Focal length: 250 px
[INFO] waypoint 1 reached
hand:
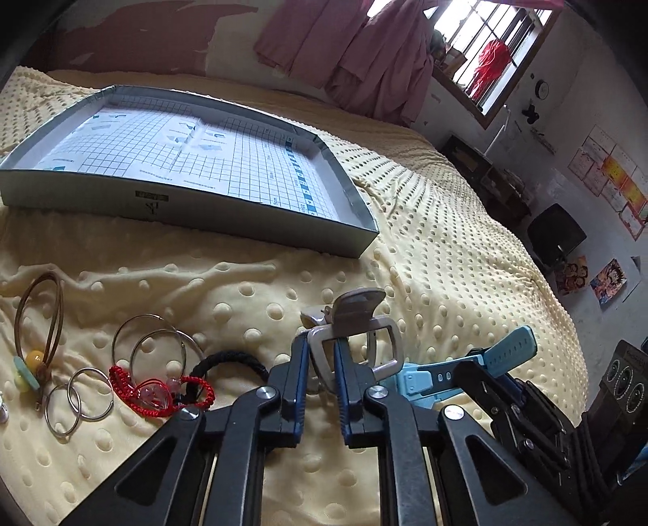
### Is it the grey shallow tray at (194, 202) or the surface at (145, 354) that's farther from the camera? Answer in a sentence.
The grey shallow tray at (194, 202) is the more distant one.

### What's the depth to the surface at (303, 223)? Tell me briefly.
I'd estimate 17.0 centimetres.

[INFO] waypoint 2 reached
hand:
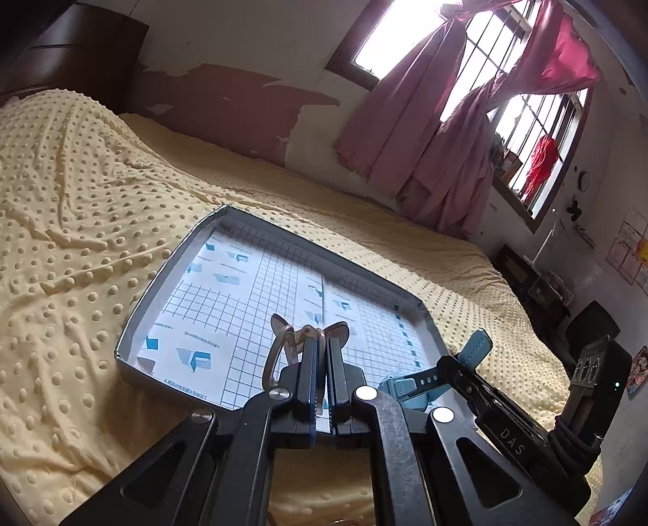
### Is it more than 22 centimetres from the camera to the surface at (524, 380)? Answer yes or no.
Yes

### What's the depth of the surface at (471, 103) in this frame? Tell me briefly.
82.1 centimetres.

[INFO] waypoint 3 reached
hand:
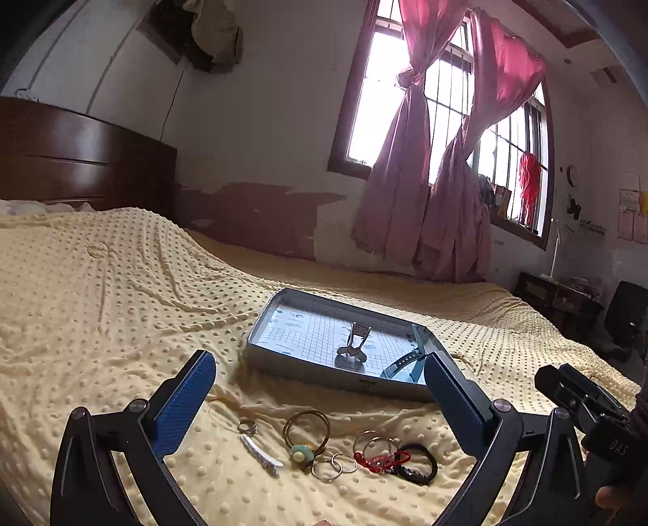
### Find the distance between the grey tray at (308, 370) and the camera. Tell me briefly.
I'd estimate 30.4 centimetres.

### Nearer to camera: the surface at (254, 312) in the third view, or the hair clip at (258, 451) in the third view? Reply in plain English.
The hair clip at (258, 451) in the third view, I think.

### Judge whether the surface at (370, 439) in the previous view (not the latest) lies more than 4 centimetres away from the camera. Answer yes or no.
Yes

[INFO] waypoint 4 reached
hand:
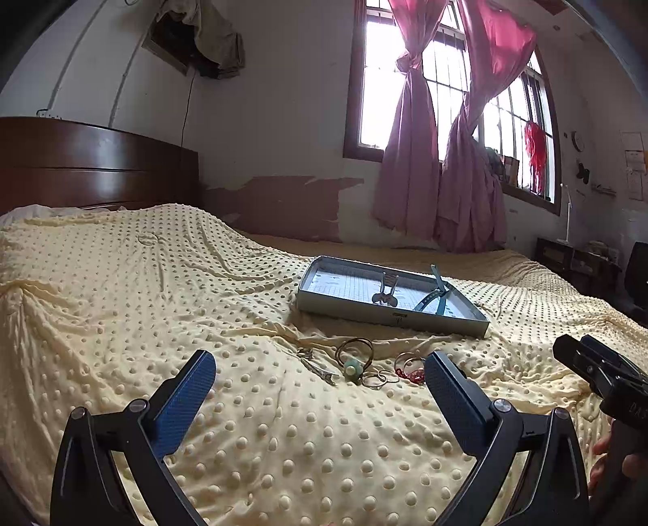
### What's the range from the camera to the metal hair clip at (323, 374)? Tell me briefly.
Roughly 26.9 centimetres from the viewpoint.

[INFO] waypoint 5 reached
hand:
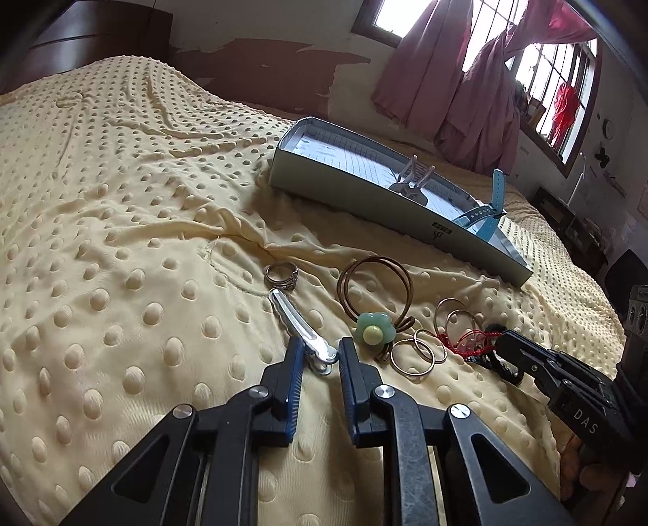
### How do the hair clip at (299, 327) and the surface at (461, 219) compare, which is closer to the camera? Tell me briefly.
The hair clip at (299, 327) is closest.

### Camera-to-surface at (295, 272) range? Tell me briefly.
Estimated at 15.5 centimetres.

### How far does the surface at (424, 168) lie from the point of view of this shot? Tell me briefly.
The depth is 25.9 centimetres.

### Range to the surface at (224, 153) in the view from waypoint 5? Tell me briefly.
Close to 24.4 centimetres.

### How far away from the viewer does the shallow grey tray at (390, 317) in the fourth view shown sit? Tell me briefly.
Roughly 37.7 centimetres.

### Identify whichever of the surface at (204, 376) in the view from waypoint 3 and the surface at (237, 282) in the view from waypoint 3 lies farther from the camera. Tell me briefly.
The surface at (237, 282) in the view from waypoint 3.

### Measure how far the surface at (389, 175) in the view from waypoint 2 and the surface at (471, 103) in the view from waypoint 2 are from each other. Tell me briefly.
Roughly 63.7 centimetres.

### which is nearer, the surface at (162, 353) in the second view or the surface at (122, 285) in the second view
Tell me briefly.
That's the surface at (162, 353) in the second view.

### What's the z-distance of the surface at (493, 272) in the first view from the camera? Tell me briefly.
About 35.3 centimetres from the camera.

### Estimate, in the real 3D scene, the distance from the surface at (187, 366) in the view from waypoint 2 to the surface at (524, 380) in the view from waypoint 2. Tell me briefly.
Roughly 60.6 centimetres in a straight line.

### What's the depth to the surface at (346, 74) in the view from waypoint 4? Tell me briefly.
Roughly 108.9 centimetres.

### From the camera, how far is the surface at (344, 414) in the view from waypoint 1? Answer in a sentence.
The surface at (344, 414) in the view from waypoint 1 sits about 7.4 centimetres away.

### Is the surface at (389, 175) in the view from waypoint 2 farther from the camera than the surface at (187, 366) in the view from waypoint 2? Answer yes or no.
Yes

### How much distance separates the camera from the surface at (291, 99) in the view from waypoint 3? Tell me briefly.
Looks like 108.8 centimetres.

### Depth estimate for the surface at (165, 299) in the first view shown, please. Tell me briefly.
I'd say 11.4 centimetres.

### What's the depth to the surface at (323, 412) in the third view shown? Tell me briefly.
26.8 centimetres from the camera.

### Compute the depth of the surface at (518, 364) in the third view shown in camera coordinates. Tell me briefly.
I'd estimate 43.6 centimetres.

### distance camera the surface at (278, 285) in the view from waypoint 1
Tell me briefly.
That's 15.2 centimetres.

